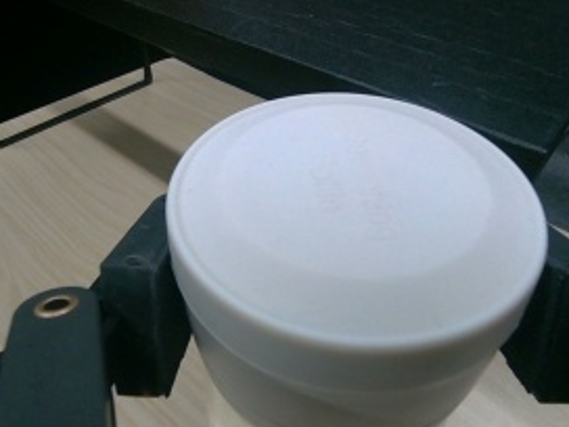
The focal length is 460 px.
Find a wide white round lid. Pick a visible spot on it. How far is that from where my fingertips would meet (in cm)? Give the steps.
Where the fingertips would meet: pixel (326, 215), depth ≈ 11.2 cm
Wide white round lid: pixel (354, 220), depth ≈ 7.0 cm
Forward = object depth - fingertip depth = 7.0 - 11.2 = -4.2 cm
Right of the fingertips ≈ 0.1 cm
Down from the fingertips ≈ -0.2 cm
Distance = sqrt(forward^2 + right^2 + down^2) = sqrt((-4.2)^2 + 0.1^2 + (-0.2)^2) = 4.2 cm
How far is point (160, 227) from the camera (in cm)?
8.4
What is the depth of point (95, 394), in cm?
5.2
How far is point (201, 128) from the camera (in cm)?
50.5
